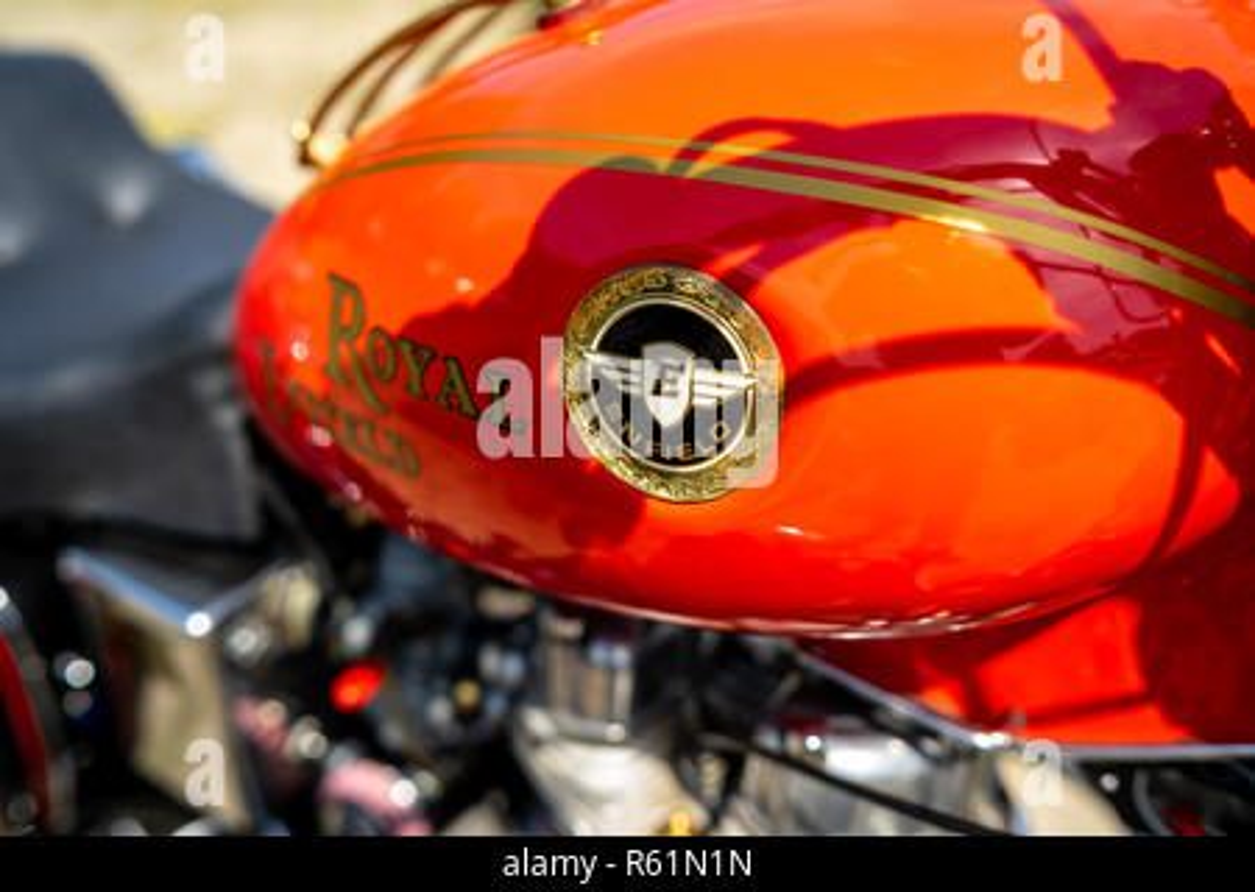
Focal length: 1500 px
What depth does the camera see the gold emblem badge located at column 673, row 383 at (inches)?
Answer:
22.2 inches
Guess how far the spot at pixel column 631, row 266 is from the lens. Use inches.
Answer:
22.1 inches
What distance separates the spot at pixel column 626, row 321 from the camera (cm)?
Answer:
56.6 centimetres
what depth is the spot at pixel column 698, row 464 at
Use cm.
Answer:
56.9 centimetres
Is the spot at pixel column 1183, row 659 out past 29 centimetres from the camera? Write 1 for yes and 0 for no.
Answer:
1
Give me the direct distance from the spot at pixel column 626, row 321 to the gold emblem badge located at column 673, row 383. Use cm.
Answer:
2.9 centimetres
